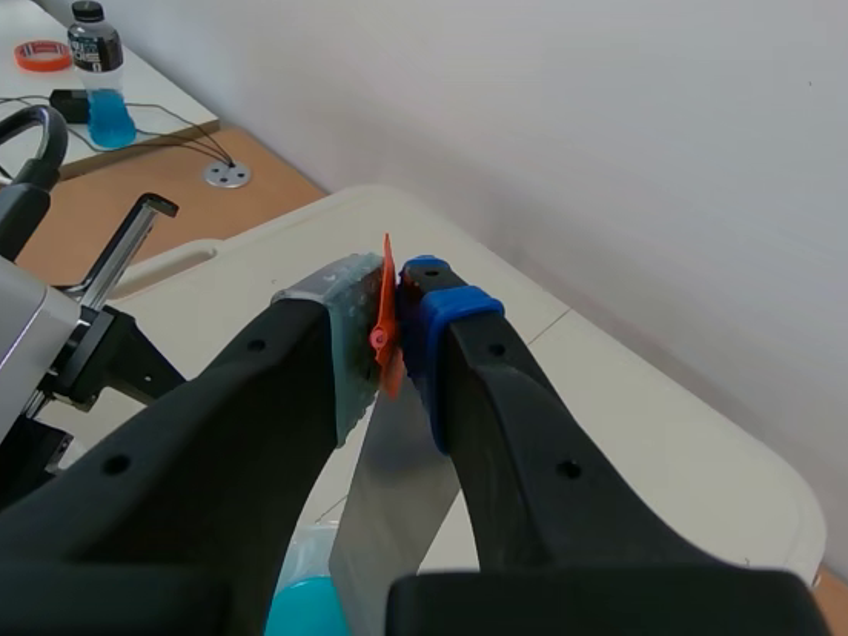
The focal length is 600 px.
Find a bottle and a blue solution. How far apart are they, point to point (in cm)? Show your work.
Bottle: at (94, 40), depth ≈ 85.0 cm
Blue solution: at (111, 125), depth ≈ 95.5 cm
Difference in the image plane ≈ 10.3 cm
Depth difference = 95.5 - 85.0 = 10.5 cm
Total distance = √(difference in the image plane² + depth difference²) = √(10.3² + 10.5²) = 14.7 cm
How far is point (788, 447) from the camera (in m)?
0.667
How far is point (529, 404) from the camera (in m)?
0.076
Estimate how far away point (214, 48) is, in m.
1.040
